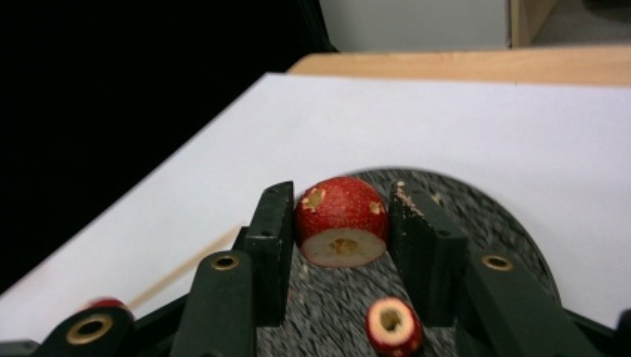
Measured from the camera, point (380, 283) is 21.2 cm away.
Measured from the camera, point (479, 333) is 6.0 cm away.
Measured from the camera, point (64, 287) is 37.4 cm away.
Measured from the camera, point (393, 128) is 32.8 cm away.
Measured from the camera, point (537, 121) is 26.0 cm away.
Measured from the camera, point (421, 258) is 7.8 cm away.
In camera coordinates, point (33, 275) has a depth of 42.2 cm.
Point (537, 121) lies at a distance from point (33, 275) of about 59.9 cm.
